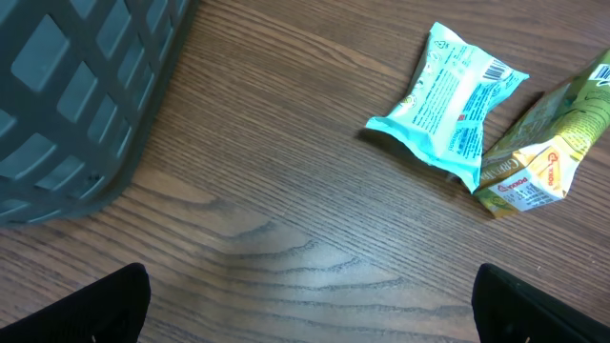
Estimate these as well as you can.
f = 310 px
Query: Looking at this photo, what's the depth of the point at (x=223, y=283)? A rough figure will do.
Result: Somewhere near 19 cm.
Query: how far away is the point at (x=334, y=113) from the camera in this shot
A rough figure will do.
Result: It's 24 cm away.
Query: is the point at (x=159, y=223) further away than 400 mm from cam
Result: no
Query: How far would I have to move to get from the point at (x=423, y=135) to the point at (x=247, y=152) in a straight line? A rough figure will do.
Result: Just about 12 cm.
